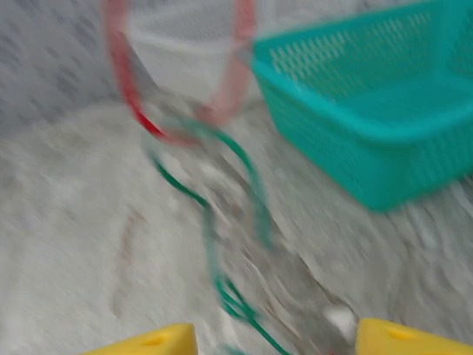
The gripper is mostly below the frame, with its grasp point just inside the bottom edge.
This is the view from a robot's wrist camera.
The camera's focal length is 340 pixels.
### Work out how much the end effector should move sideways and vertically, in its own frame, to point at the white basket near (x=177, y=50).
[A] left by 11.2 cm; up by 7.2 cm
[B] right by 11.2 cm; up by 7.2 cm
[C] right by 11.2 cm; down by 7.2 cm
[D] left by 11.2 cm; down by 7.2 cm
[A]

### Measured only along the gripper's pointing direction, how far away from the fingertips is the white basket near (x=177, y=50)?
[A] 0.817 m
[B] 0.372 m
[B]

